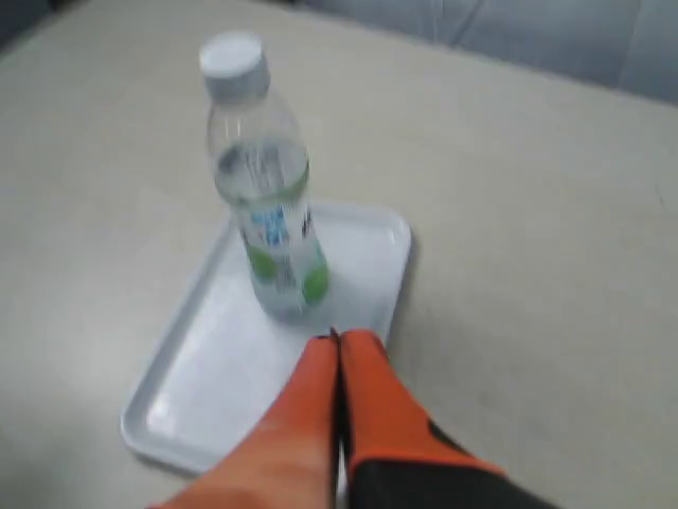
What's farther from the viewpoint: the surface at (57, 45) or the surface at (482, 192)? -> surface at (57, 45)
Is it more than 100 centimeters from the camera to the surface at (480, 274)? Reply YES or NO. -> NO
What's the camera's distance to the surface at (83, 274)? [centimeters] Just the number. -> 50.4
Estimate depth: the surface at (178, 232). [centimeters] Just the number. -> 52.8
